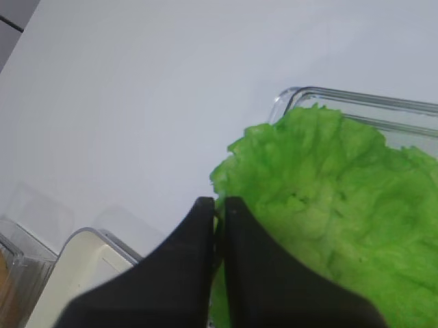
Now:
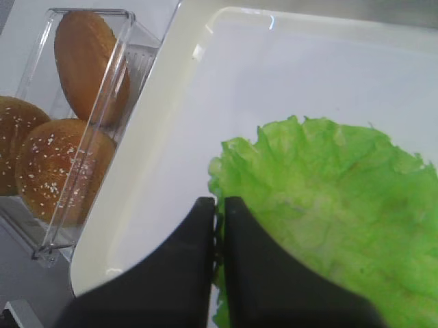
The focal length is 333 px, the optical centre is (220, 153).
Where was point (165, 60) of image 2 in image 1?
[50, 295]
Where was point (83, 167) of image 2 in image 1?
out of view
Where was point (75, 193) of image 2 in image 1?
out of view
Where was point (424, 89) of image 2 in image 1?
out of view
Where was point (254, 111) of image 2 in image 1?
out of view
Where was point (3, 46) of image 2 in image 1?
out of view
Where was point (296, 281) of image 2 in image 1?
on the gripper
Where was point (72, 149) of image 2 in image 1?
out of view
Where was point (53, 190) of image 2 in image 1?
out of view
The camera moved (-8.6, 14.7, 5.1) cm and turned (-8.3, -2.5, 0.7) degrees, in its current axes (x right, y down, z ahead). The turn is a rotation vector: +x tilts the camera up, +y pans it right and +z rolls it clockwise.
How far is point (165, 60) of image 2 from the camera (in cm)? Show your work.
In image 1: (50, 295)
Lens distortion: small
Without the rotation = (50, 295) rotated by (8.3, 2.5, -0.7) degrees = (77, 241)
Shift in y = 241 − 60 = 181 px
Pixels from centre = 241 − 153 = 88 px
Depth = (focal length × move down − pixels from centre × move ahead) / shift = (333 × 14.7 − 88 × 5.1) / 181 = (4895.1 − 448.8) / 181 = 4446.3 / 181 = 24.6 cm
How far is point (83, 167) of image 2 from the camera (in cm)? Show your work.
In image 1: out of view, so can't triangulate
Estimated depth ≈ 25.2 cm
